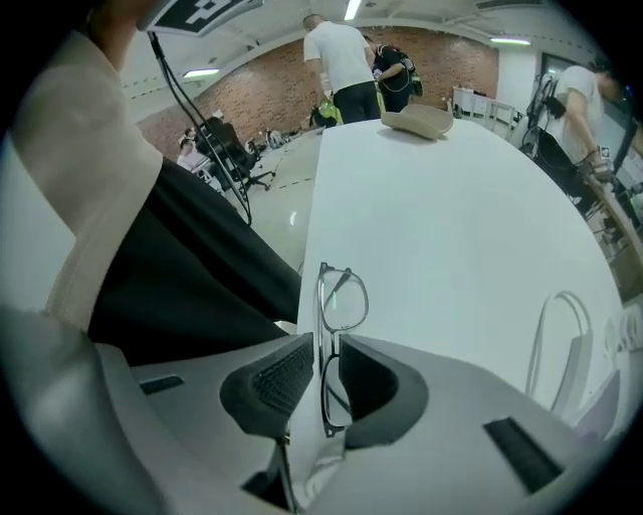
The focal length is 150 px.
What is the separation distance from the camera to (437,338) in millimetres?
103

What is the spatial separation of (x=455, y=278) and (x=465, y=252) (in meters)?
0.035

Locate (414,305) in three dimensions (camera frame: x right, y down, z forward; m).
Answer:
(0.079, 0.040, 0.123)

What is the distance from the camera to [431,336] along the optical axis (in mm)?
105

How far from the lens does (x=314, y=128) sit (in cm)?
318.0

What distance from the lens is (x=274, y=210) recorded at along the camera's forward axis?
1.657 meters

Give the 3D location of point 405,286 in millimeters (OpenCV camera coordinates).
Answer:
(75, 24, 134)

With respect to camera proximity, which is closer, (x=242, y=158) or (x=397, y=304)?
(x=397, y=304)

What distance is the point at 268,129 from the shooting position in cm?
333.1

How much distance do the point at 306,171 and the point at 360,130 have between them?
1822 millimetres

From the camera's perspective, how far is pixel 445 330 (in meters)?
0.103

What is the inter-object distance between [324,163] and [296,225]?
118.1 cm

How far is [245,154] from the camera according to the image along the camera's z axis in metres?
1.538

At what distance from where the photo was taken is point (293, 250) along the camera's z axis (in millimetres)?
1296

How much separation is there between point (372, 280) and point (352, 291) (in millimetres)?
23

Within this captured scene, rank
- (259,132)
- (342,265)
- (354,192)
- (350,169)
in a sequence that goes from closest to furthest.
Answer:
(342,265)
(354,192)
(350,169)
(259,132)

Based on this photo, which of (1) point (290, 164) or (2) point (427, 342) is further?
(1) point (290, 164)
